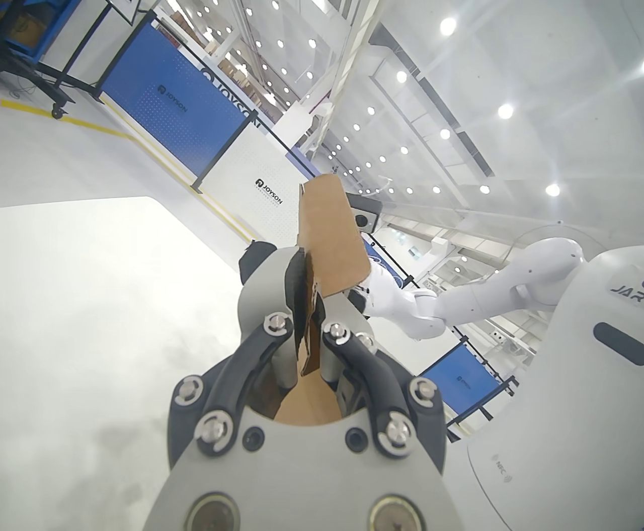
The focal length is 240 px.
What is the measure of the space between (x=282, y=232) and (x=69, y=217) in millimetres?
2743

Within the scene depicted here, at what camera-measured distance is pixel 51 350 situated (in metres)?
0.22

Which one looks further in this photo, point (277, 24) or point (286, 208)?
point (277, 24)

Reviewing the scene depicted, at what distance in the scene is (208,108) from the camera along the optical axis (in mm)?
2596

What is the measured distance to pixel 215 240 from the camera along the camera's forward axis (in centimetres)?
235.5

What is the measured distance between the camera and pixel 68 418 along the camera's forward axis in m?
0.20

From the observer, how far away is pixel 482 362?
3620mm

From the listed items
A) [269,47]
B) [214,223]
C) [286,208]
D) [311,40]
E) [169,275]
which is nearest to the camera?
[169,275]

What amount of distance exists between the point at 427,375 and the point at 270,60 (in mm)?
8144

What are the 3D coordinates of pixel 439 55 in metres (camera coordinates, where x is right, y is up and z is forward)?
(2.067, 3.354, 3.520)

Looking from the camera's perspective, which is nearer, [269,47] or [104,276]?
[104,276]

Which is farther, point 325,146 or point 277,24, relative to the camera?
point 325,146

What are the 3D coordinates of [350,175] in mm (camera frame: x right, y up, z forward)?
(1267, 2820, 7140)

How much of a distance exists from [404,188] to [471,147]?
96.25 inches

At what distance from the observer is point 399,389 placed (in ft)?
0.23

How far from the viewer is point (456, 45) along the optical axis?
3.20 m

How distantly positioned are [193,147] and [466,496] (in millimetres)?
3360

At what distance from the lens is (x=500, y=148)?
4.06 meters

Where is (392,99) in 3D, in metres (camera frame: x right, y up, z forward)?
(1.824, 3.691, 5.054)

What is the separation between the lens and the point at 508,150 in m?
3.97

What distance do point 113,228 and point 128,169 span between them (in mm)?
2178

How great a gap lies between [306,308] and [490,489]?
1.390 feet

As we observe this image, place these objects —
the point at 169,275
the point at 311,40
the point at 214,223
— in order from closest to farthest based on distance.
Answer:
the point at 169,275, the point at 214,223, the point at 311,40
